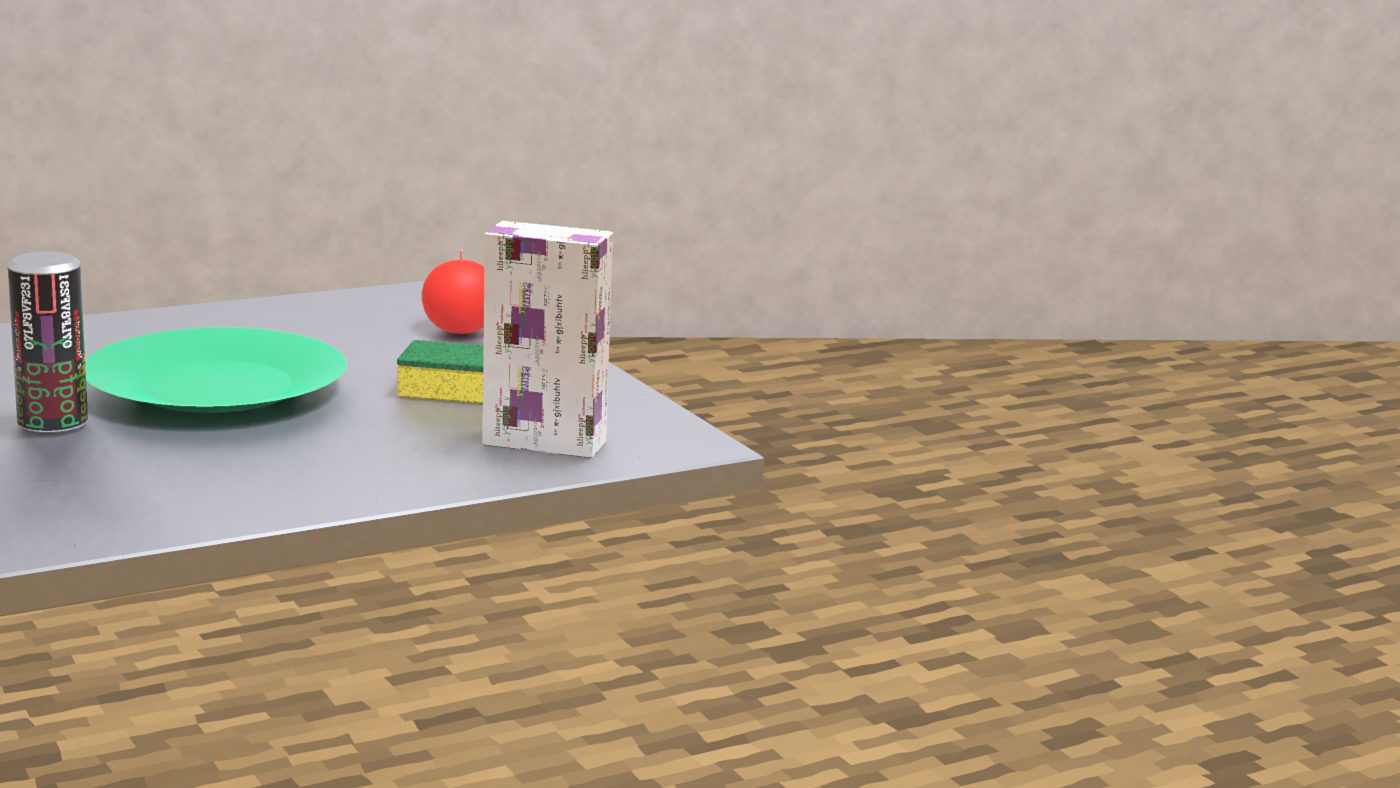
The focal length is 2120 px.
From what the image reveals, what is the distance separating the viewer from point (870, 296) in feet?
14.641

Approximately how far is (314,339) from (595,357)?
1.097ft

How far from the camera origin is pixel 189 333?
1.833 m

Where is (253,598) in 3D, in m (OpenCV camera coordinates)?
(-0.653, 0.299, 3.096)

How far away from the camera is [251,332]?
1.843 m

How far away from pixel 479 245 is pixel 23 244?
901mm

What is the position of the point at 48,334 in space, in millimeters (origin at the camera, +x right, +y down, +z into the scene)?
(-493, -45, 1601)

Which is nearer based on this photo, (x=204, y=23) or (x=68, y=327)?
(x=68, y=327)

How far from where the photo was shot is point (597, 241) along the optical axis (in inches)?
62.52

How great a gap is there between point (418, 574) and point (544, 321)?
1.659 meters

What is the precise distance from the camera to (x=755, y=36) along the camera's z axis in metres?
4.255

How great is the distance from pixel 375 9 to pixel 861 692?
1.908m

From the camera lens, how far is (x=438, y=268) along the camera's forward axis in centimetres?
191.1

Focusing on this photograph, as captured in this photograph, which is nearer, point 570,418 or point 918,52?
point 570,418

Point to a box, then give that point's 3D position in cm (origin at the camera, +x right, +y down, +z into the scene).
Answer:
(546, 338), at (-11.7, -4.2, 161.3)

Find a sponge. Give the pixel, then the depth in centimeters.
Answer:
[441,371], 174.0 centimeters

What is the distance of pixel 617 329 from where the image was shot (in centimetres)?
441.5

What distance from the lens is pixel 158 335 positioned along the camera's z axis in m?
1.821
